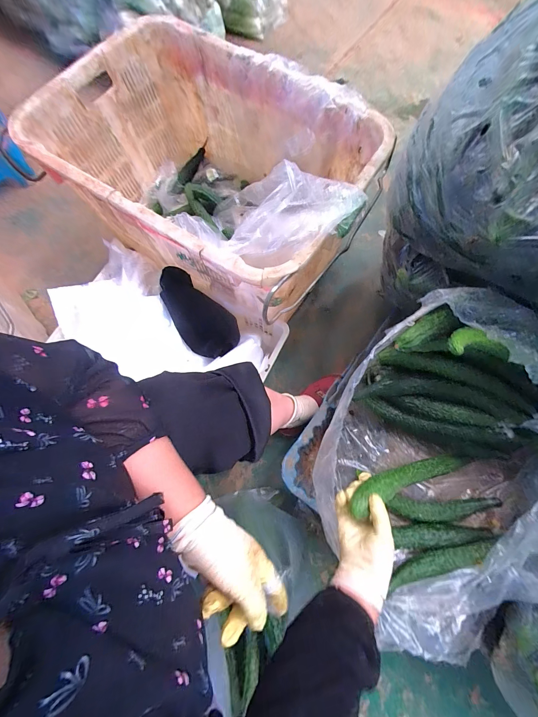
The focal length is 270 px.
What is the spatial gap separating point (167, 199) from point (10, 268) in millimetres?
531

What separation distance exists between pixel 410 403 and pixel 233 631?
0.421 metres

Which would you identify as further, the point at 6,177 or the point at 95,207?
the point at 6,177

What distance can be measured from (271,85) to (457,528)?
102.3cm

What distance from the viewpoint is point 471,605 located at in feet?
1.403

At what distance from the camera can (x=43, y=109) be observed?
1.952 feet

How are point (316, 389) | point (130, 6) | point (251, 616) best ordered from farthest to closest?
1. point (130, 6)
2. point (316, 389)
3. point (251, 616)

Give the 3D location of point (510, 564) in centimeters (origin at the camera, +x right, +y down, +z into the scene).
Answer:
(40.2, 34.0, 41.7)

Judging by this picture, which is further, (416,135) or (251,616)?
(416,135)

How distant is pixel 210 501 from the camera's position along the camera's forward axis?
0.988 ft

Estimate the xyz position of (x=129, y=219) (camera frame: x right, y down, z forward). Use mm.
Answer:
(-277, -282, 585)

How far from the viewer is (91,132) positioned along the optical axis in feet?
2.227

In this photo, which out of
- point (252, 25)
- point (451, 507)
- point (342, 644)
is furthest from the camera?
point (252, 25)

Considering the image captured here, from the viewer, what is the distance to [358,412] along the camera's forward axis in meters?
0.576

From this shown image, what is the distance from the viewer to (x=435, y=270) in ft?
1.568

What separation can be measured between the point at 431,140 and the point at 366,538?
59.2cm

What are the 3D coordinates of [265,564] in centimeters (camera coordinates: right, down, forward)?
(0.0, 22.5, 29.7)

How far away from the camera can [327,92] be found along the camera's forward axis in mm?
576

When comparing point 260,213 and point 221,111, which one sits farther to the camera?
point 221,111

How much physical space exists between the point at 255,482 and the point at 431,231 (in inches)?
25.82

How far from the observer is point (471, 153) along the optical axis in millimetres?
330

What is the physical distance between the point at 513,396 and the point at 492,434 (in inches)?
3.36

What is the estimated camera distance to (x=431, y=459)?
1.644 ft
